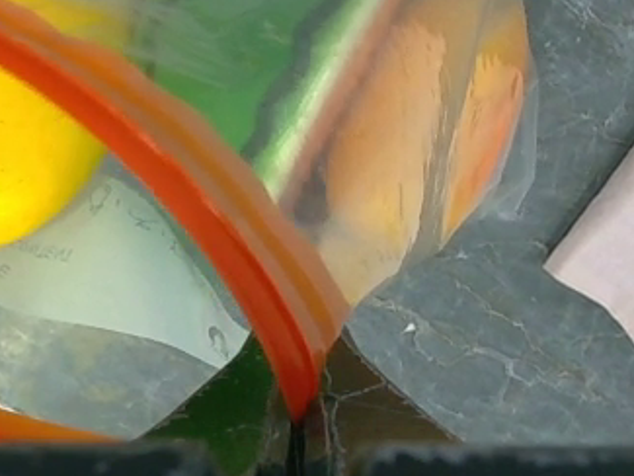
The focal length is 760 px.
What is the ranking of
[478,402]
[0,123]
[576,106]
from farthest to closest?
[478,402] → [576,106] → [0,123]

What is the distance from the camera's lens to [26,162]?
0.187 metres

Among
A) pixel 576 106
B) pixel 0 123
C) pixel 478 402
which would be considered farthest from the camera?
pixel 478 402

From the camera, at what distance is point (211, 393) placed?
0.311ft

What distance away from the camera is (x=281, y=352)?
107mm

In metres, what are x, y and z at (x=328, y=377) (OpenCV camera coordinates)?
(0.001, 0.018, 0.100)

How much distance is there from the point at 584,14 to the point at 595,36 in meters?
0.012

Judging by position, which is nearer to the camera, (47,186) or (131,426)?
(47,186)

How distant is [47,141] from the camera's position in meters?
0.189

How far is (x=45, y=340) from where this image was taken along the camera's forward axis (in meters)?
0.352

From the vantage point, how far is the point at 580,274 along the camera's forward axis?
376 millimetres

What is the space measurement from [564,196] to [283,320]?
0.303m

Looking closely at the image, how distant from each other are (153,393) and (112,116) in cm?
28.7

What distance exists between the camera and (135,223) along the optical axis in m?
0.207

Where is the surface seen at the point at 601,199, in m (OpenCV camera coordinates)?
(0.138, -0.019, 0.369)

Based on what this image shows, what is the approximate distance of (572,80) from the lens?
36.2 cm

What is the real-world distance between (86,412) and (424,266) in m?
0.178

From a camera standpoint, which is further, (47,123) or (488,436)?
(488,436)

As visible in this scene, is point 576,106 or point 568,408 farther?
point 568,408

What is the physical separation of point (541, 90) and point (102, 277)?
0.239 metres

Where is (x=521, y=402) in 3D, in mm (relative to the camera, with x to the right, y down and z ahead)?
(111, 89, 417)

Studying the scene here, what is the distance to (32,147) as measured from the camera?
0.613 feet

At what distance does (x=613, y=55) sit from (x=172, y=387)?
0.872 ft
